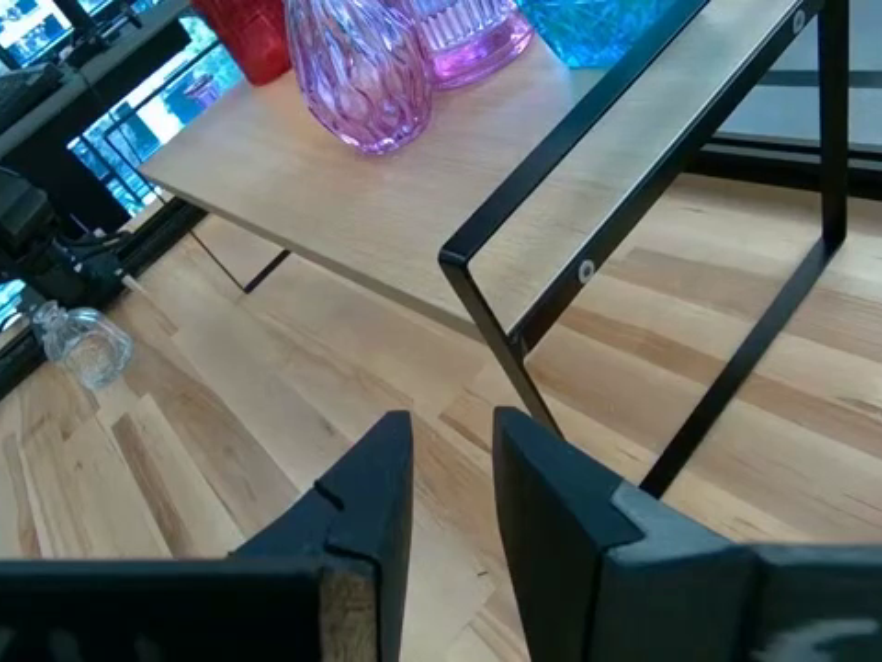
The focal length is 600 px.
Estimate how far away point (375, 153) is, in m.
0.280
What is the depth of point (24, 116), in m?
0.975
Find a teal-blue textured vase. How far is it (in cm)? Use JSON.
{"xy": [590, 30], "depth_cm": 22.8}
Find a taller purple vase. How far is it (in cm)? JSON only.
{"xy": [357, 52], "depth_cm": 24.6}
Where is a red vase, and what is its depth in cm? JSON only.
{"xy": [263, 65], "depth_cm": 44.4}
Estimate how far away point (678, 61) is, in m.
0.220
